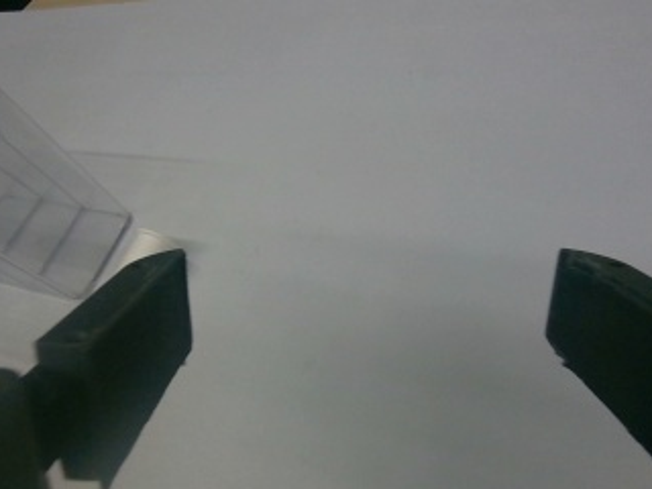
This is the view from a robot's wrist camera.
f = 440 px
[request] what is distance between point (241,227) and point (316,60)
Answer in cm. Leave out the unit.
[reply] 13.7
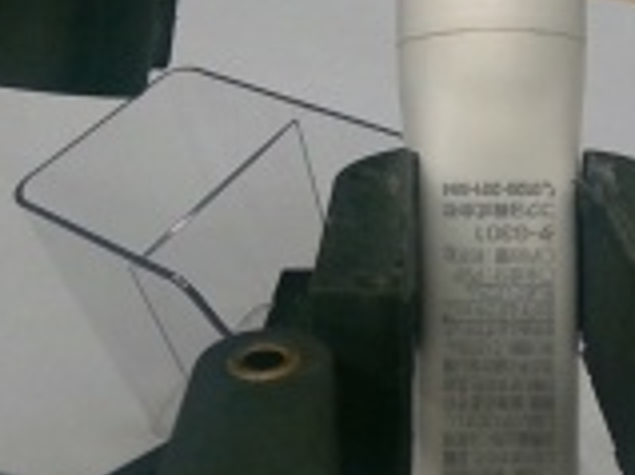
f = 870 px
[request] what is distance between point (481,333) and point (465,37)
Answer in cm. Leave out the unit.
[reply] 2.9
